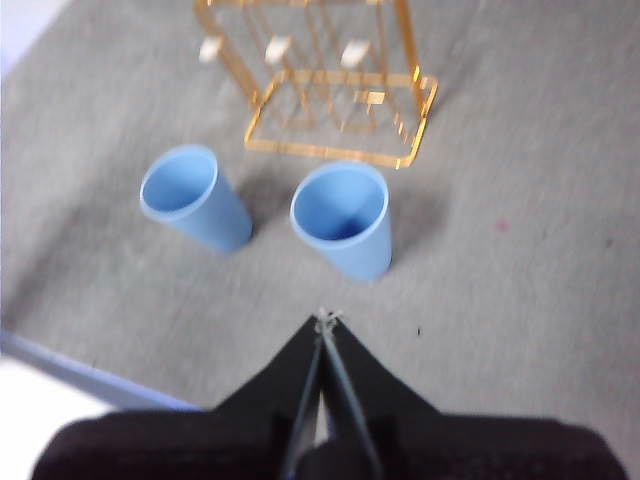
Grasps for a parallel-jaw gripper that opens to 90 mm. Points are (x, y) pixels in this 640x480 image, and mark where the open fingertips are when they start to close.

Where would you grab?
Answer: [[301, 247], [400, 217]]

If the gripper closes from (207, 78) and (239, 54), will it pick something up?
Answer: Yes

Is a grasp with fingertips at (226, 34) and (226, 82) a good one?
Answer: Yes

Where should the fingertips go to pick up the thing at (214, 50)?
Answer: [[199, 70], [247, 40]]

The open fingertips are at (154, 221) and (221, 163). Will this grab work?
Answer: Yes

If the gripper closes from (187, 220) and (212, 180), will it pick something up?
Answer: No

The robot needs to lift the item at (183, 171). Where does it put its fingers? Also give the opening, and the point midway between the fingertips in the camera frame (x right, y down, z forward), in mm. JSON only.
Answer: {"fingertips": [[160, 228], [226, 168]], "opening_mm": 90, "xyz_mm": [-137, -41, 460]}

